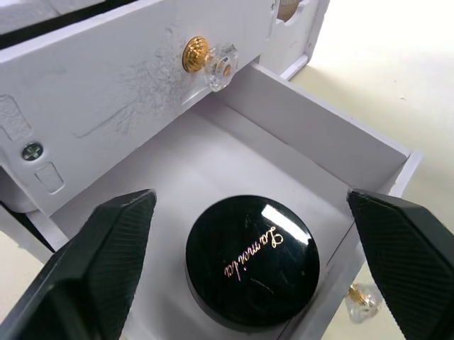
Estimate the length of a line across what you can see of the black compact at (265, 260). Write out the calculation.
Actual size ≈ 4.1 cm
Edges: (187, 269), (318, 255)
Size in pixels = sqrt((318 - 187)^2 + (269 - 255)^2) = 132 px
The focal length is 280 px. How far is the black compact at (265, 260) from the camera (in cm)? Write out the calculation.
Depth = focal length * actual size / size in pixels = 280 * 4.1 / 132 = 8.7 cm
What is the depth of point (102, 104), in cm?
8.5
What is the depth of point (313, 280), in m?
0.083
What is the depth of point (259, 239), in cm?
8.8
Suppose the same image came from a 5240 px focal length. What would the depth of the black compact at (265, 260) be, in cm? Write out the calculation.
Depth = focal length * actual size / size in pixels = 5240 * 4.1 / 132 = 162.8 cm
